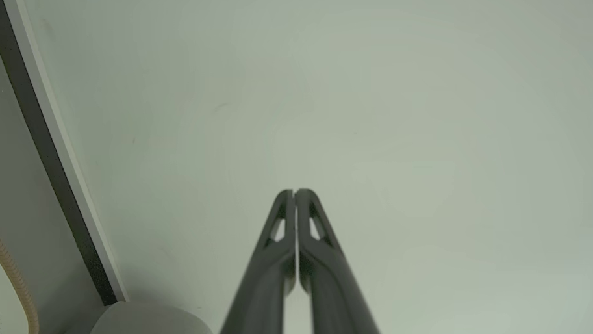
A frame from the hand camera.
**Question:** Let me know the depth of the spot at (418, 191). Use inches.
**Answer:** About 26.1 inches.

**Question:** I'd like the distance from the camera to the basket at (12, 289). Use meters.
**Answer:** 0.400 meters or so.

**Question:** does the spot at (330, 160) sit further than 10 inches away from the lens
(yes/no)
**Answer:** yes

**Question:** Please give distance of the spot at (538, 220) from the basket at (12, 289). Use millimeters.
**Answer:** They're about 961 millimeters apart.

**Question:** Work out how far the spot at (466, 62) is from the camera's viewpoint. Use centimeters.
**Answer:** I'd say 54.3 centimeters.

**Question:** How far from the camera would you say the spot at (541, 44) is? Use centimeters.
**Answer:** 52.8 centimeters, roughly.

